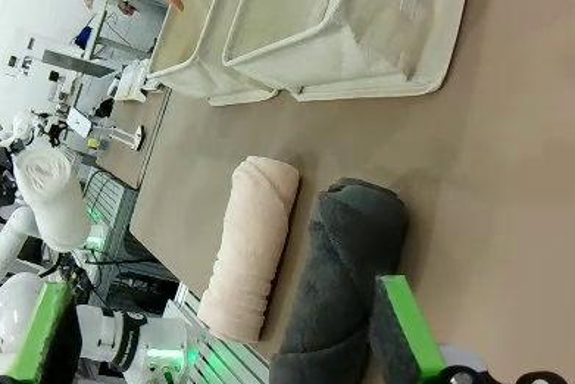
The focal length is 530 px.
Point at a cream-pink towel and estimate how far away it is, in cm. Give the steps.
Pixel: (250, 246)
Endpoints: (226, 338), (272, 158)
Span in pixels = sqrt((272 - 226)^2 + (338 - 158)^2) = 186 px
Physical span: about 21.4 cm
Distance = focal length * physical span / span in pixels = 530 * 21.4 / 186 = 61.0 cm
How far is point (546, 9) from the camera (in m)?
0.371
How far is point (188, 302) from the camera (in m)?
1.146
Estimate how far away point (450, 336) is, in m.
0.368
